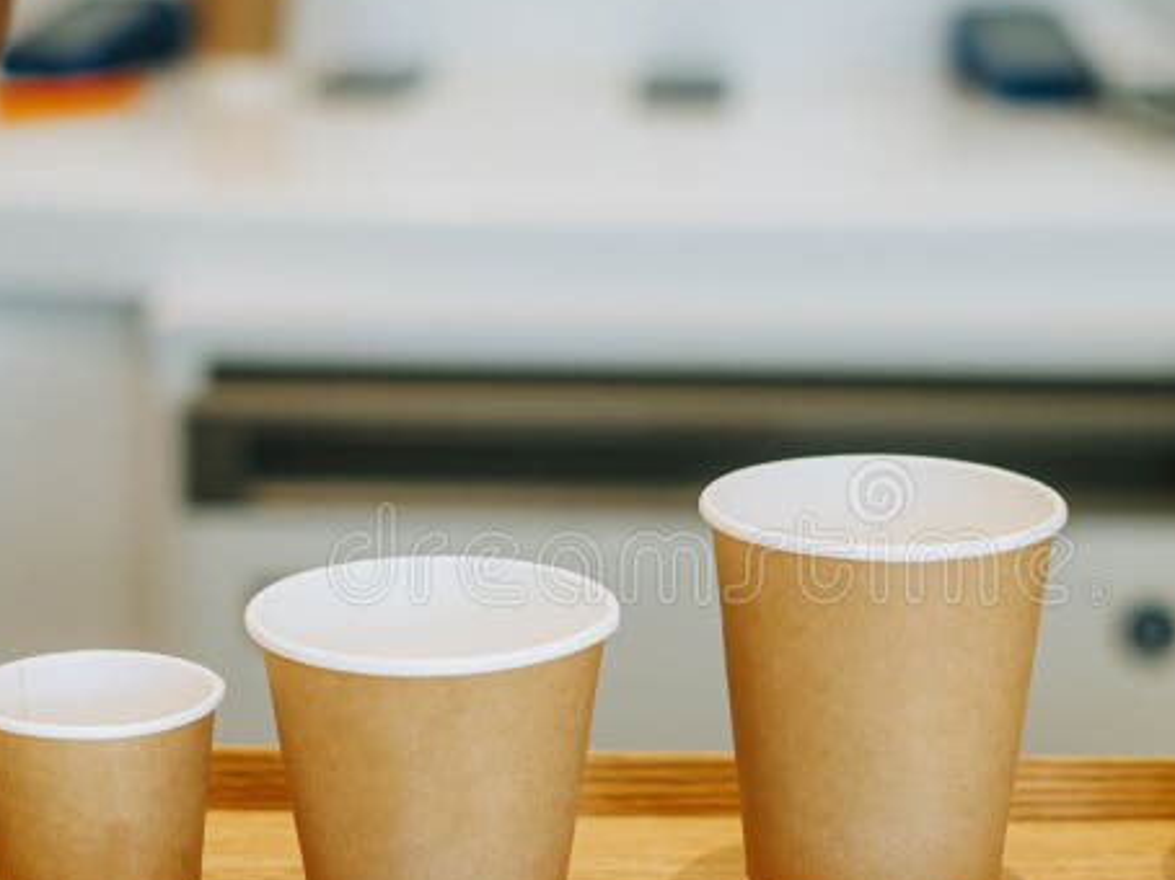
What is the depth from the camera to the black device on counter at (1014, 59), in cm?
186.8
